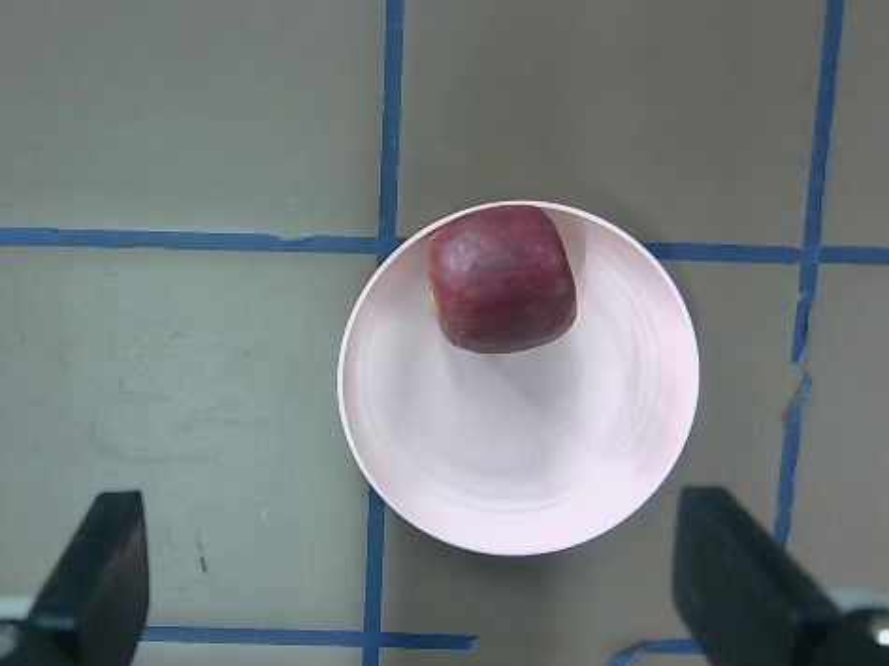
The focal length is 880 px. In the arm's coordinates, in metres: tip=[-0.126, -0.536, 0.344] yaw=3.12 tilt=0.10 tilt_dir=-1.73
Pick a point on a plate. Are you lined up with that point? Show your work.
Plate: pixel (524, 452)
Spot straight below the gripper: (372, 302)
Error right in the picture ≈ 0.088 m
Error up in the picture ≈ -0.091 m
Picture right, in the arm's axes = (cos(yaw), sin(yaw)) = (cos(3.12), sin(3.12)) = (-1.000, 0.022)
Picture up, in the arm's axes = (-sin(yaw), cos(yaw)) = (-0.022, -1.000)
Move = error right * picture right + error up * picture up = 0.088 * (-1.000, 0.022) + (-0.091) * (-0.022, -1.000) = (-0.086, 0.093) m
New position = tip + move = (-0.126, -0.536) + (-0.086, 0.093) = (-0.212, -0.443) m
Distance to move = sqrt((-0.086)^2 + 0.093^2) = 0.127 m
Lined up (within 0.02 m)? 0.127 >= 0.02, so no
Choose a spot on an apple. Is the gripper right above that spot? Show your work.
Apple: pixel (503, 286)
Spot straight below the gripper: (372, 302)
Error right in the picture ≈ 0.063 m
Error up in the picture ≈ 0.012 m
Picture right, in the arm's axes = (cos(yaw), sin(yaw)) = (cos(3.12), sin(3.12)) = (-1.000, 0.022)
Picture up, in the arm's axes = (-sin(yaw), cos(yaw)) = (-0.022, -1.000)
Move = error right * picture right + error up * picture up = 0.063 * (-1.000, 0.022) + 0.012 * (-0.022, -1.000) = (-0.063, -0.011) m
New position = tip + move = (-0.126, -0.536) + (-0.063, -0.011) = (-0.189, -0.547) m
Distance to move = sqrt((-0.063)^2 + (-0.011)^2) = 0.064 m
Lined up (within 0.02 m)? 0.064 >= 0.02, so no
